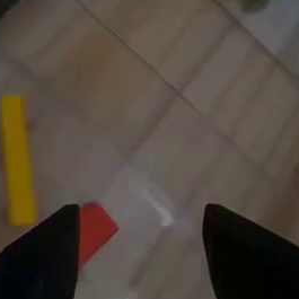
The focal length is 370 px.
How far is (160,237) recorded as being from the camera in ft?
0.833

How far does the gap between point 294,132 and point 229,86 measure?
7.0 cm

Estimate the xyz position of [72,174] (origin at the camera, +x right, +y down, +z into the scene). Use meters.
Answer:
(-0.051, 0.016, 0.238)

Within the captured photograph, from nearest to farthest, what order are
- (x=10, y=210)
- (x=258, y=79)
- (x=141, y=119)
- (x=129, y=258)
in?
(x=10, y=210) < (x=129, y=258) < (x=141, y=119) < (x=258, y=79)

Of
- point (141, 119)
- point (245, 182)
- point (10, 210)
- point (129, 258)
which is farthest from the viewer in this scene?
point (245, 182)

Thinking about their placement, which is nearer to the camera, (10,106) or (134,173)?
(10,106)

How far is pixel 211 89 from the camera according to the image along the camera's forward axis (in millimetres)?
295

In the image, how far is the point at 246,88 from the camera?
30.9 cm

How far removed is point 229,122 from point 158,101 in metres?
0.061

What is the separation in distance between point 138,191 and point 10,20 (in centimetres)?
14.5

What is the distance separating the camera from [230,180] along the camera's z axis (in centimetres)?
28.5

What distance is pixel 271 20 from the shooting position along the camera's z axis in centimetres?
33.5

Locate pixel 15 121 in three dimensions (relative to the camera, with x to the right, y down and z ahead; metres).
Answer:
(-0.078, -0.016, 0.206)

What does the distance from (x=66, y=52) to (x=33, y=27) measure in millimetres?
28

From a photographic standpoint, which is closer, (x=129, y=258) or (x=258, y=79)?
(x=129, y=258)

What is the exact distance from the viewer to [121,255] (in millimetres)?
240

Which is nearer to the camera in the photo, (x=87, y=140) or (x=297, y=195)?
(x=87, y=140)

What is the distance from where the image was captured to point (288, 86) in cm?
32.7

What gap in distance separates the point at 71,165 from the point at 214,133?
0.377ft

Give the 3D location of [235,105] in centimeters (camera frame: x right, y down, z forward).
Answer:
(6.7, -3.5, 30.1)

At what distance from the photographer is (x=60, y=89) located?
24.6cm

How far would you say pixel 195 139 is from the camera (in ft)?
0.920

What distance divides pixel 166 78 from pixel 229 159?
0.079 meters
